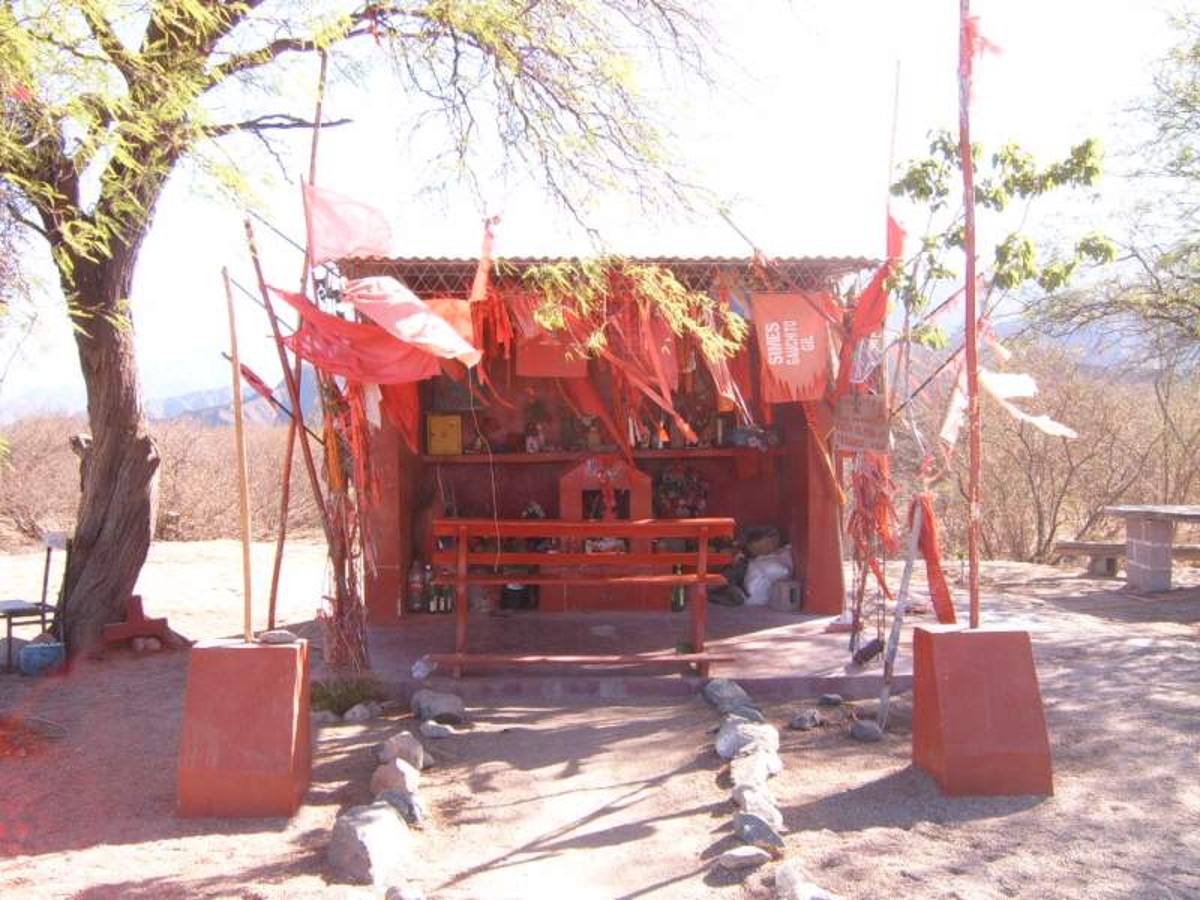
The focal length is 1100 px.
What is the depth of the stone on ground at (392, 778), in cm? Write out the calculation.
Edges: (371, 776), (420, 776)
Actual size ~ 22.3 cm
Apparent size = 420 - 371 = 49 px
Depth = focal length * actual size / apparent size = 1100 * 22.3 / 49 = 500.6 cm
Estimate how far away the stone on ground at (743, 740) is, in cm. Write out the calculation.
Edges: (714, 744), (778, 733)
Actual size ~ 33.7 cm
Apparent size = sqrt((778 - 714)**2 + (744 - 733)**2) = 65 px
Depth = focal length * actual size / apparent size = 1100 * 33.7 / 65 = 570.3 cm
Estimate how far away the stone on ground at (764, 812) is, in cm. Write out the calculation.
Edges: (740, 795), (783, 818)
Actual size ~ 20.4 cm
Apparent size = sqrt((783 - 740)**2 + (818 - 795)**2) = 49 px
Depth = focal length * actual size / apparent size = 1100 * 20.4 / 49 = 458.0 cm
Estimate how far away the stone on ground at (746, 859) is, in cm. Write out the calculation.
Edges: (714, 862), (770, 854)
Actual size ~ 21.6 cm
Apparent size = sqrt((770 - 714)**2 + (862 - 854)**2) = 57 px
Depth = focal length * actual size / apparent size = 1100 * 21.6 / 57 = 416.8 cm
